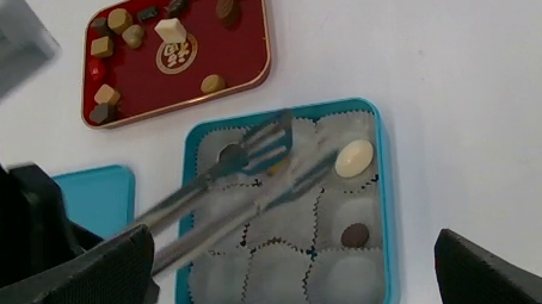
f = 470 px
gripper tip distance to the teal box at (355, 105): 276 millimetres
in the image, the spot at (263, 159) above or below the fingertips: above
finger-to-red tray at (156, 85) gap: 445 millimetres
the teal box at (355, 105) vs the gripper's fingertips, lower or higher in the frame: higher
